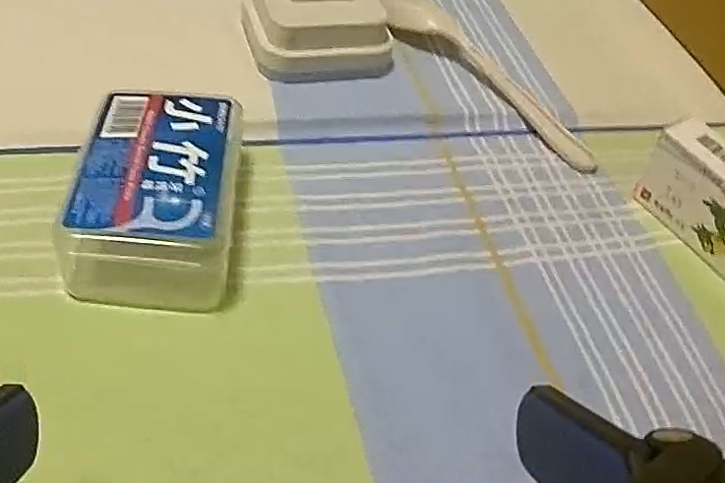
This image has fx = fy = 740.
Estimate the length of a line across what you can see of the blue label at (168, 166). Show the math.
Actual size ≈ 4.9 cm
Edge pixels: (84, 159), (227, 171)
Size in pixels = √((227 − 84)² + (171 − 159)²) = 144 px
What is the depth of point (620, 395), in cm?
22.3
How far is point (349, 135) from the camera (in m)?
0.31
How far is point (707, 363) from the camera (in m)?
0.23
